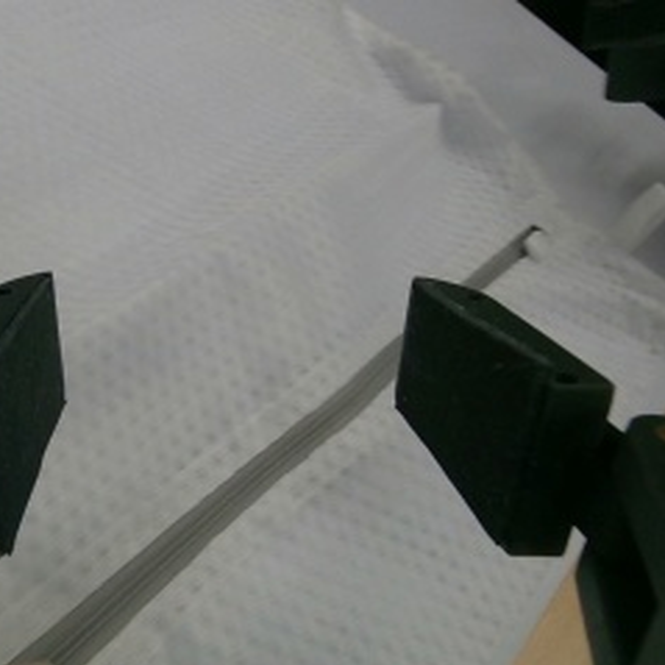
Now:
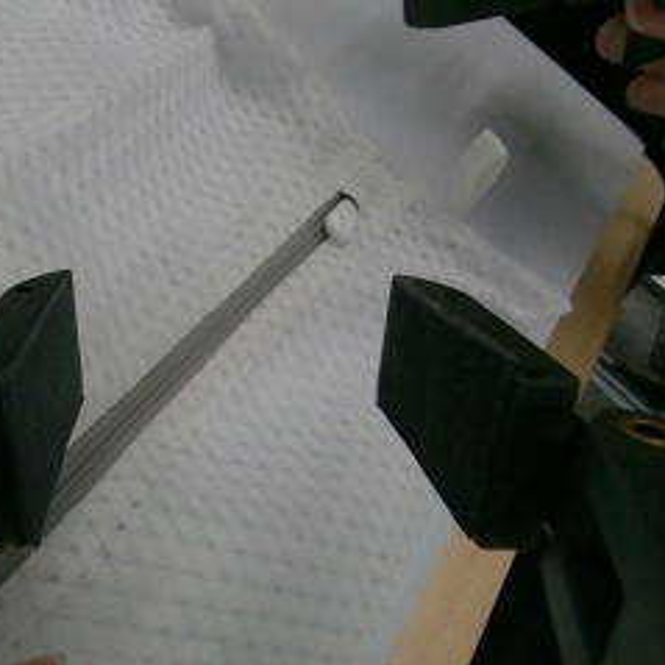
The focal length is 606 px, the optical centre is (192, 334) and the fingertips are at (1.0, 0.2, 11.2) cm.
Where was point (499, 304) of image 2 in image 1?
[661, 317]
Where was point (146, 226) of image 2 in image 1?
[387, 247]
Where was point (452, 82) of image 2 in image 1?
[616, 154]
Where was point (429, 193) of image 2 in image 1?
[602, 232]
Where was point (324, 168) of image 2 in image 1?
[520, 207]
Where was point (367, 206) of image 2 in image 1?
[553, 237]
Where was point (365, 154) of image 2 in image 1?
[551, 201]
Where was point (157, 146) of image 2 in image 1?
[395, 189]
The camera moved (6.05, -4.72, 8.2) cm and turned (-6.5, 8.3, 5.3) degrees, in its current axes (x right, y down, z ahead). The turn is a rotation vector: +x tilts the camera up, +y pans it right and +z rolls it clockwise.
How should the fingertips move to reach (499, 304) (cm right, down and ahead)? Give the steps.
In image 1: (661, 317)
Lens distortion: small
Corrected for the turn = (661, 317) rotated by (6.5, -8.3, -5.3) degrees = (533, 216)
Parallax in y = 216 - 304 = -88 px
Pixels from centre = 216 - 334 = -118 px
Depth = (focal length * move down - pixels from centre * move ahead) / parallax = (606 * (-4.72) - (-118) * 8.2) / (-88) = (-2860.32 - (-967.6)) / (-88) = -1892.72 / (-88) = 21.5 cm
Right of the camera = (x - centre x) * depth / focal length = (499 - 192) * 21.5 / 606 = 10.9 cm
Down from the camera = (y - centre y) * depth / focal length = (304 - 334) * 21.5 / 606 = -1.1 cm
Offset = (right, down, depth) - fingertips = (10.9, -1.1, 21.5) - (1.0, 0.2, 11.2) = (9.9, -1.3, 10.3) cm
Is that point where the fingertips would close? no
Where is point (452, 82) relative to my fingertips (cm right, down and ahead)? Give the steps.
In image 1: (616, 154)
Lens distortion: small, but the parallax is too slight for a reliable depth
Depth by eye: about 28.9 cm
Right of the camera = (x - centre x) * depth / focal length = (452 - 192) * 28.9 / 606 = 12.4 cm
Down from the camera = (y - centre y) * depth / focal length = (82 - 334) * 28.9 / 606 = -12.0 cm
Offset = (right, down, depth) - fingertips = (12.4, -12.0, 28.9) - (1.0, 0.2, 11.2) = (11.4, -12.2, 17.7) cm
Is that point where the fingertips would close? no
